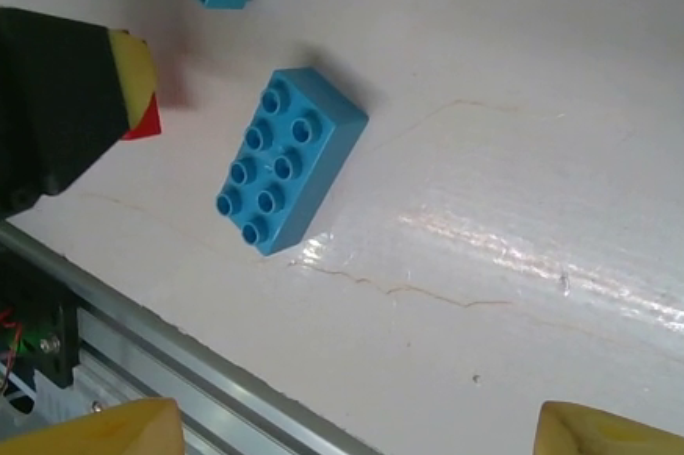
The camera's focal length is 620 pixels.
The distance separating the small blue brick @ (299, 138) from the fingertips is 5.0 in.
